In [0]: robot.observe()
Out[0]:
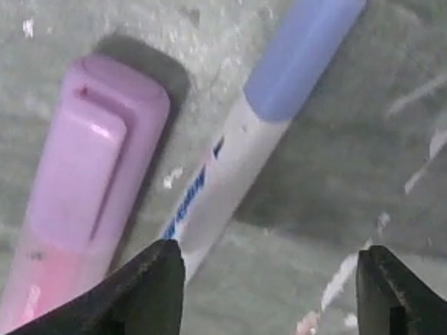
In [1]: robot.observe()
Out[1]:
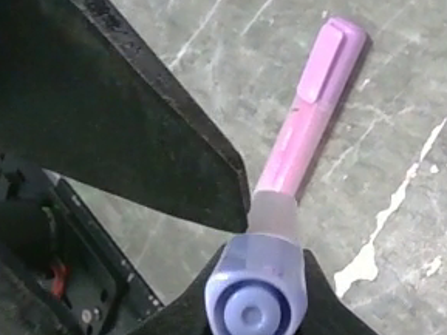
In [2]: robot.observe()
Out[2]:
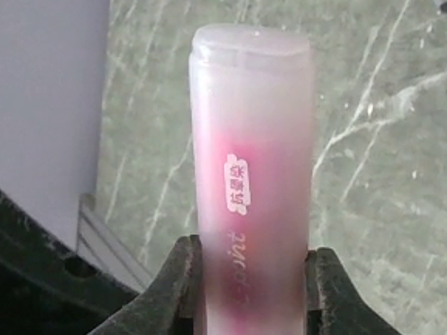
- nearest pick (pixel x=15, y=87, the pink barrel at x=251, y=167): the pink barrel at x=251, y=167
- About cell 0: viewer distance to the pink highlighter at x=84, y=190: 15 cm
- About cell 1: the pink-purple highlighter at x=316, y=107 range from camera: 35 cm
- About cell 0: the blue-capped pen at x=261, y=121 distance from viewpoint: 14 cm
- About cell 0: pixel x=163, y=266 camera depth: 14 cm
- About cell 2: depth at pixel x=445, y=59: 34 cm
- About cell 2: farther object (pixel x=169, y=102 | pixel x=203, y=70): pixel x=169, y=102
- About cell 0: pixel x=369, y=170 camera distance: 15 cm
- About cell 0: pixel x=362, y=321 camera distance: 14 cm
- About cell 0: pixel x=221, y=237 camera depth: 17 cm
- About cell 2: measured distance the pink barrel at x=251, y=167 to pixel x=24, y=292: 9 cm
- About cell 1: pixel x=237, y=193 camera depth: 11 cm
